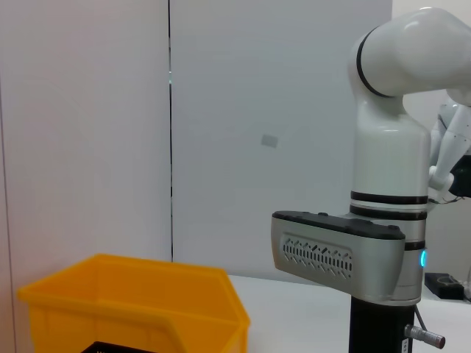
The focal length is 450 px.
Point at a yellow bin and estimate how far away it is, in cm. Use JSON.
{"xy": [133, 310], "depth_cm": 43.0}
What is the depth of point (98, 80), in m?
0.668
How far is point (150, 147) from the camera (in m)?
0.820
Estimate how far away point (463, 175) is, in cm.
185.0
